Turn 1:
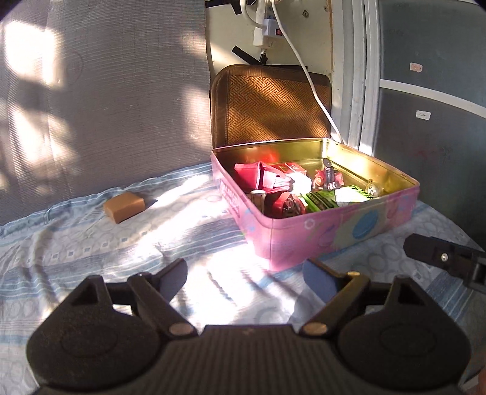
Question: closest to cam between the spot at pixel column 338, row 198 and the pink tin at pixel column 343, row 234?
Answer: The pink tin at pixel column 343, row 234 is closer.

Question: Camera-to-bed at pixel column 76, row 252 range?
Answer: 10.8 inches, roughly.

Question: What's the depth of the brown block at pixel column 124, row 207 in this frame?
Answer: 14.1 inches or so.

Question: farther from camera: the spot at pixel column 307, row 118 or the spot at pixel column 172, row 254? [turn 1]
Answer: The spot at pixel column 307, row 118, I'd say.

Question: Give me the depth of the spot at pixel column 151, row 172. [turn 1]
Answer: Roughly 18.0 inches.

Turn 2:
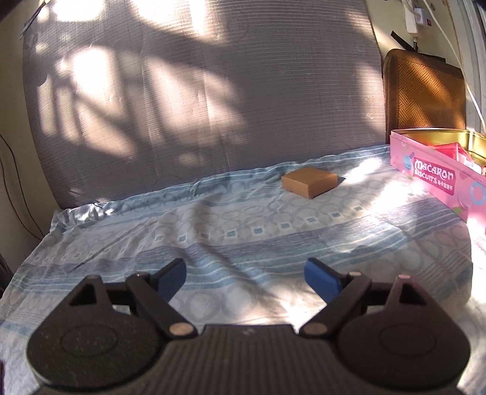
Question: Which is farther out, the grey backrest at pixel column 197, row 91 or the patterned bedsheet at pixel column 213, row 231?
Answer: That's the grey backrest.

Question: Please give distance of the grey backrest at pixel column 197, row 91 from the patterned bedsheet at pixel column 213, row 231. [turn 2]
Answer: Best guess: 9.5 inches.

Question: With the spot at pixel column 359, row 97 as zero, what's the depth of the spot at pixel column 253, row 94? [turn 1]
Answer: That's about -3.1 inches.

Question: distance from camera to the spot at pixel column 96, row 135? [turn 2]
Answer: 13.8 inches.

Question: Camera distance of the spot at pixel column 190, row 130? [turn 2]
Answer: 15.0 inches from the camera.

